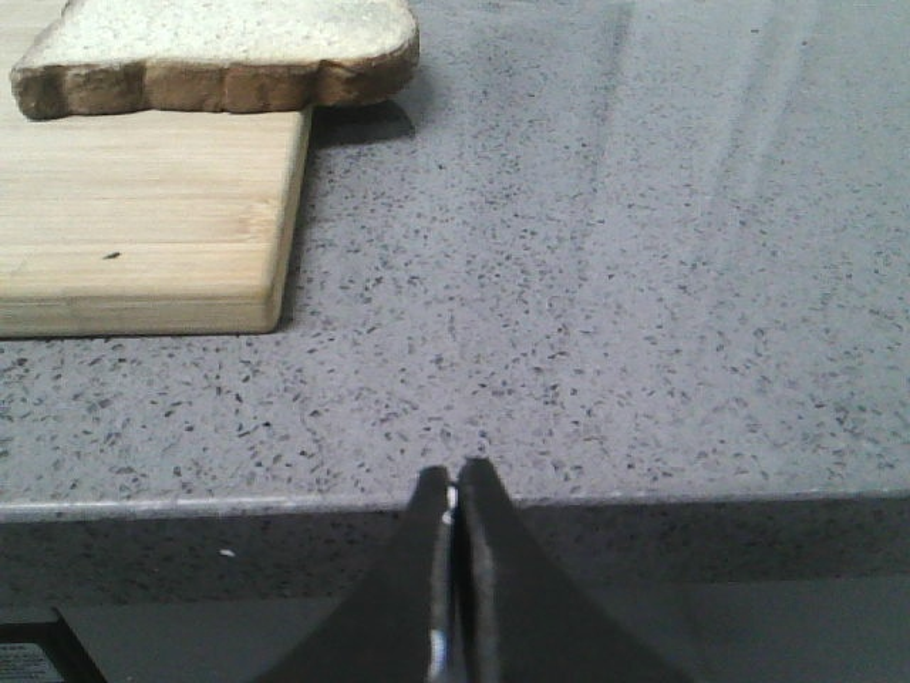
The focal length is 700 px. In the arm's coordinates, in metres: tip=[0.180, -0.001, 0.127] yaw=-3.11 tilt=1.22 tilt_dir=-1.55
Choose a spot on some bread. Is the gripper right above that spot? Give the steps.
Bread: at (115, 56)
Spot straight below the gripper: (466, 604)
Error right in the image ≈ -0.117 m
Error up in the image ≈ 0.177 m
Image right, in the arm's axes = (cos(yaw), sin(yaw)) = (cos(-3.11), sin(-3.11)) = (-1.000, -0.032)
Image up, in the arm's axes = (-sin(yaw), cos(yaw)) = (0.032, -1.000)
Move = error right × image right + error up × image up = -0.117 × (-1.000, -0.032) + 0.177 × (0.032, -1.000) = (0.123, -0.173) m
New position = tip + move = (0.180, -0.001) + (0.123, -0.173) = (0.303, -0.174) m
Distance to move = √(0.123² + (-0.173)²) = 0.212 m
Lined up (within 0.02 m)? 0.212 ≥ 0.02, so no
